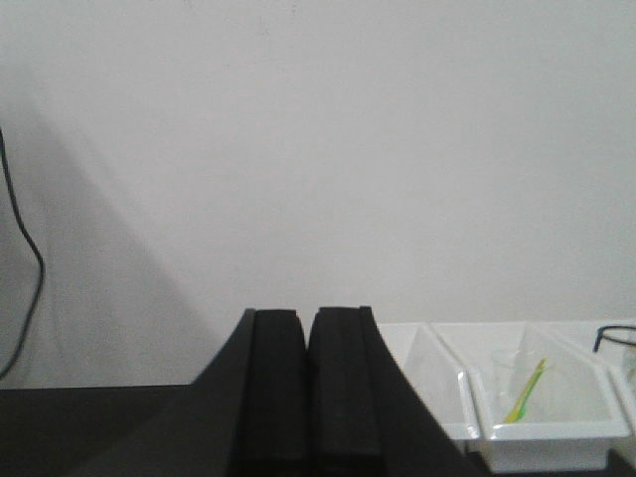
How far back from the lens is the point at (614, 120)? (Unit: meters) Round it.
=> About 0.78 m
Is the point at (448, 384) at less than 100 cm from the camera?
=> Yes
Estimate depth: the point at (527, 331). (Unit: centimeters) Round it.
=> About 73 cm
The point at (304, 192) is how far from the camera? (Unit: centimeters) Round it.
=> About 80 cm
